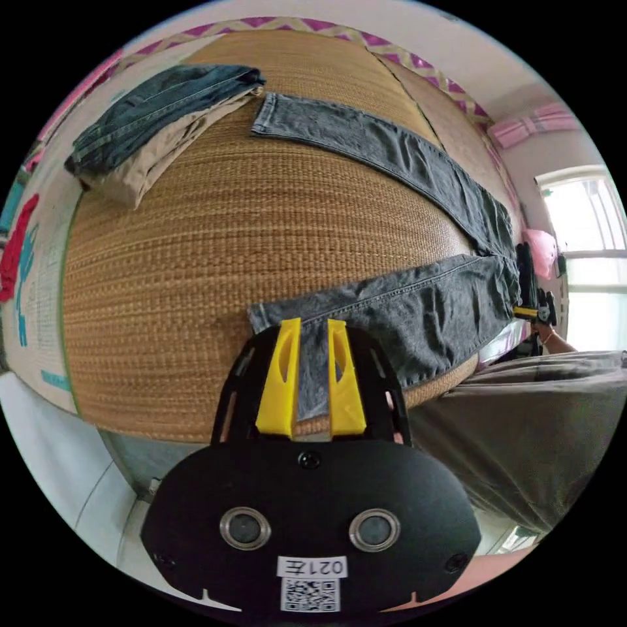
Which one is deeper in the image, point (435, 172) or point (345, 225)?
Point (435, 172) is further.
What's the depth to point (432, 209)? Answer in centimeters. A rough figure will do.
Estimated at 40 centimetres.
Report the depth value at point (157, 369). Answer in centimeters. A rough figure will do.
The depth is 24 centimetres.
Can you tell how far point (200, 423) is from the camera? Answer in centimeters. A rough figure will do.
That's 26 centimetres.
